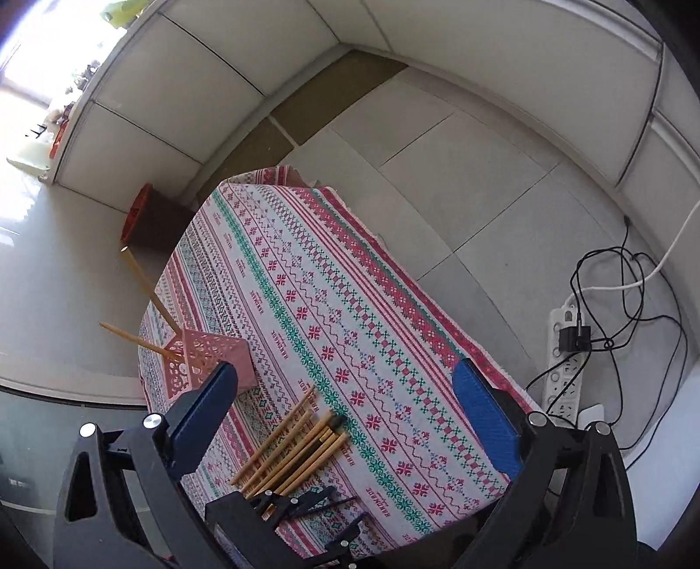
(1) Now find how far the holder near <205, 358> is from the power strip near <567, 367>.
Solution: ~54.3 cm
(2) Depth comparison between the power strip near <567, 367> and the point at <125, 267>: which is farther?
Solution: the point at <125, 267>
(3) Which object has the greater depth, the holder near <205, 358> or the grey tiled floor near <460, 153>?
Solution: the grey tiled floor
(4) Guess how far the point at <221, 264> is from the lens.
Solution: ~42.4 cm
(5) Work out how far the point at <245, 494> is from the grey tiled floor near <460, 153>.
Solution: ~79.9 cm
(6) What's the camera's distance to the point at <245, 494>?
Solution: ~29.9 cm
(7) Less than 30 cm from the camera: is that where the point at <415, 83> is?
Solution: no
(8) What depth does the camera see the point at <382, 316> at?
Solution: ~26.5 cm
